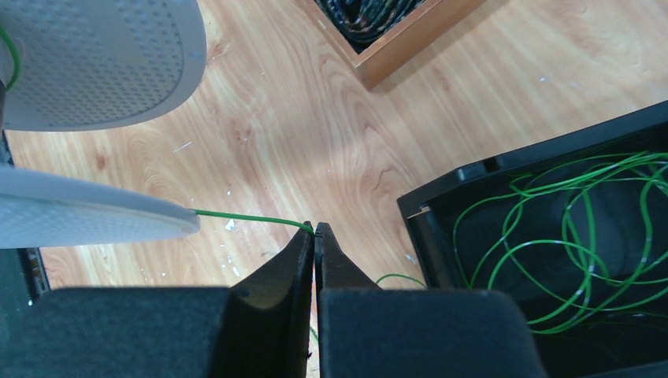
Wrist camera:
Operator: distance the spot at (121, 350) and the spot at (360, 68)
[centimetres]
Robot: About 23.6 centimetres.
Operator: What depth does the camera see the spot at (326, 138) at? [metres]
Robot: I'd say 0.288 metres.
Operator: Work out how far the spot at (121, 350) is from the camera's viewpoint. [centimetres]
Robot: 3.0 centimetres or so.
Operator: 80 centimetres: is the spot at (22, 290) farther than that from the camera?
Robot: No
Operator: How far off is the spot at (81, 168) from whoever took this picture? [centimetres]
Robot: Around 36.6 centimetres.
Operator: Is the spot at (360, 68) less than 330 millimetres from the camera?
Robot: Yes
